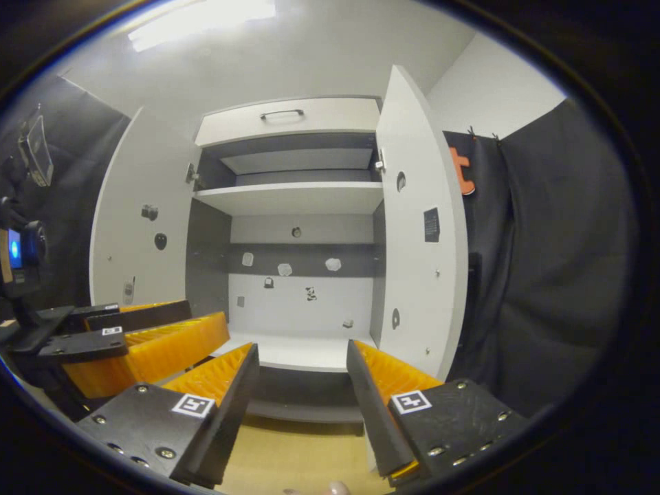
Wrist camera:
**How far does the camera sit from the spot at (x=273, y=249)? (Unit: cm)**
About 47.3 centimetres from the camera.

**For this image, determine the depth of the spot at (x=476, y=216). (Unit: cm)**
Around 71.5 centimetres.

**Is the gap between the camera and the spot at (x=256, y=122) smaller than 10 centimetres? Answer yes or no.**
No.

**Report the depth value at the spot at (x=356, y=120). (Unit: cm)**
Maybe 31.6 centimetres.

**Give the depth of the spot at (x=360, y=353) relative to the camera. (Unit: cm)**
12.5 centimetres or so.

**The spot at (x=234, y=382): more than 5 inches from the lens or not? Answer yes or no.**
No.

